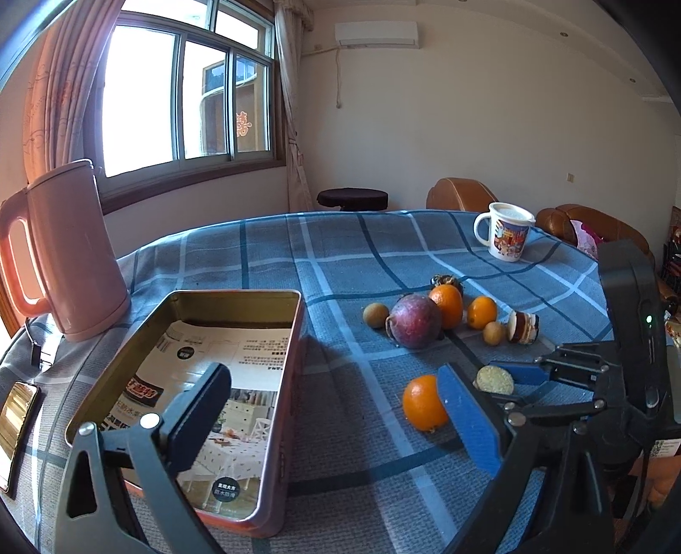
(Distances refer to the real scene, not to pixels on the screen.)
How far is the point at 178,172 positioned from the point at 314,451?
1.494 metres

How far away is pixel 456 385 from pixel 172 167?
1524 millimetres

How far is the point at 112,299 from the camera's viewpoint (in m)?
0.266

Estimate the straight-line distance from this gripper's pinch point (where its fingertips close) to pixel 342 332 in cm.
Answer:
12.7

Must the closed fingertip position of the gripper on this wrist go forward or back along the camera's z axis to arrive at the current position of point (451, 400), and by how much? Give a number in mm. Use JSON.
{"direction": "back", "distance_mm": 37}

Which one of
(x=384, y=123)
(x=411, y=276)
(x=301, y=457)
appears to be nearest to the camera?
(x=301, y=457)

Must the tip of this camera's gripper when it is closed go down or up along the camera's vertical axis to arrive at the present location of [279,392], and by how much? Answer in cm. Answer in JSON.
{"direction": "down", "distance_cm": 2.3}

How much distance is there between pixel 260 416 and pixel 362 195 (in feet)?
6.890

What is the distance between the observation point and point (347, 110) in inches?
81.72

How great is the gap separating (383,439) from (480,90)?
110.35 inches

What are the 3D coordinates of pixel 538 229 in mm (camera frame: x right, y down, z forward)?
(480, -146, 456)

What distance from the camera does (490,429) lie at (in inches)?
2.47

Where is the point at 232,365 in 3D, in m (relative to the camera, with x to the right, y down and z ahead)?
(-0.091, 0.067, 0.216)

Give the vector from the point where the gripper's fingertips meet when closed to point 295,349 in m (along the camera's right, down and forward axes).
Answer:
(-0.027, 0.007, 0.055)

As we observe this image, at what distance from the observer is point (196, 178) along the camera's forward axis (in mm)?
1233

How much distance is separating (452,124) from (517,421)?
2632 mm

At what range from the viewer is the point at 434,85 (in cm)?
171.9

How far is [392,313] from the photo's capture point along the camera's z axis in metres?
0.236

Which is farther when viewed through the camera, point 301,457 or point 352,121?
point 352,121

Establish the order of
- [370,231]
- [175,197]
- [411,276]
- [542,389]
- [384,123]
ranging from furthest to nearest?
[384,123] > [175,197] > [370,231] > [411,276] > [542,389]

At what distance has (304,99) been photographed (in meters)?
2.091

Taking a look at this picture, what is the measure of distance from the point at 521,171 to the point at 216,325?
280.6 cm

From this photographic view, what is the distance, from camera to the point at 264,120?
188.6cm

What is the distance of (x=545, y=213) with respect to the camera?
1.821m

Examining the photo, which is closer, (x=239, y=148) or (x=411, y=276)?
(x=411, y=276)

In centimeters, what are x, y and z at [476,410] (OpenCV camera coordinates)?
(5.0, 4.1, 7.4)

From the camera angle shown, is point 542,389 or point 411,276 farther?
point 411,276
